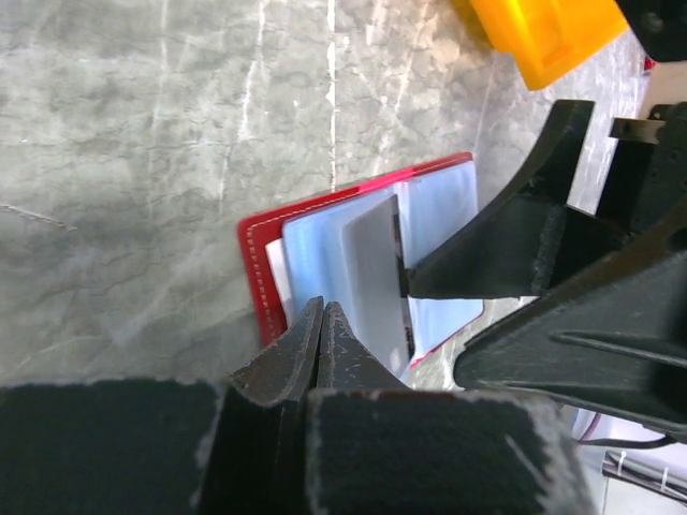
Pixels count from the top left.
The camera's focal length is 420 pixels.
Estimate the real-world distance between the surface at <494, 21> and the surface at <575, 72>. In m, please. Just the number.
0.202

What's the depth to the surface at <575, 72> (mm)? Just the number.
371

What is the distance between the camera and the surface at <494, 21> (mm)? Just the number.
220

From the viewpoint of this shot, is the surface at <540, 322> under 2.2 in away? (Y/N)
N

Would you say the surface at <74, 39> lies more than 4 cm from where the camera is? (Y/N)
Y

